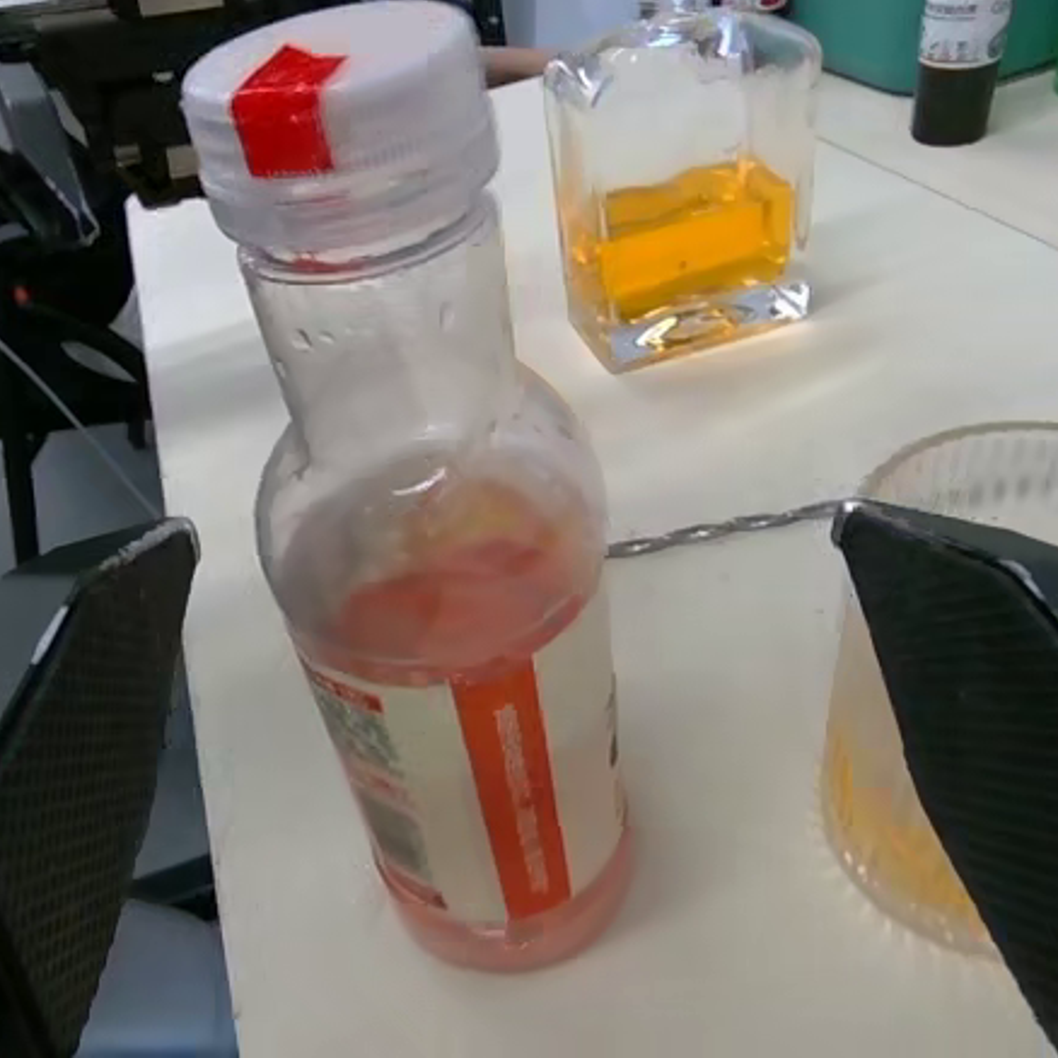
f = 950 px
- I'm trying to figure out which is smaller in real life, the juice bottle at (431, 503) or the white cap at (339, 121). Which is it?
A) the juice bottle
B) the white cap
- B
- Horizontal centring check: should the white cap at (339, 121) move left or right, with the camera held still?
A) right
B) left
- A
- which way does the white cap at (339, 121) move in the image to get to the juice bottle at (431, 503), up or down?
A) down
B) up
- A
